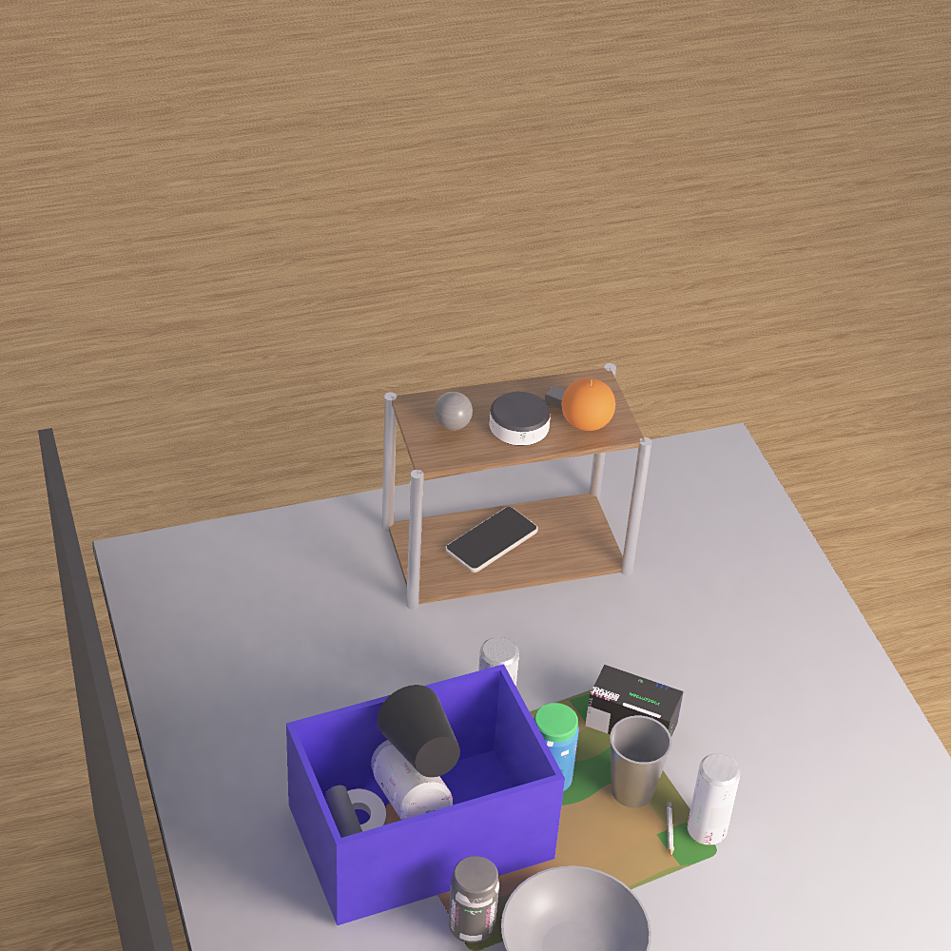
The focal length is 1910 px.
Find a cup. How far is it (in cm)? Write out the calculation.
Location: (419, 729)
Edges: (391, 694), (455, 763)
Size in pixels = √((455 − 391)² + (763 − 694)²) = 94 px
True size ≈ 12.2 cm
Depth = focal length × true size / size in pixels = 1910 × 12.2 / 94 = 247.9 cm
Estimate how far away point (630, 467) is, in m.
3.063
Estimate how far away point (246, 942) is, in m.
2.388
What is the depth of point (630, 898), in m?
2.413
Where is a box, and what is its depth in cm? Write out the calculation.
Location: (630, 700)
Edges: (590, 693), (677, 722)
Size in pixels = √((677 − 590)² + (722 − 693)²) = 92 px
True size ≈ 12.5 cm
Depth = focal length × true size / size in pixels = 1910 × 12.5 / 92 = 259.5 cm
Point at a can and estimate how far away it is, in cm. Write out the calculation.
Location: (519, 418)
Edges: (490, 418), (549, 418)
Size in pixels = 549 − 490 = 59 px
True size ≈ 8.3 cm
Depth = focal length × true size / size in pixels = 1910 × 8.3 / 59 = 268.7 cm
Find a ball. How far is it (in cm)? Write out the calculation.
Location: (453, 411)
Edges: (434, 410), (472, 410)
Size in pixels = 472 − 434 = 38 px
True size ≈ 5.3 cm
Depth = focal length × true size / size in pixels = 1910 × 5.3 / 38 = 266.4 cm
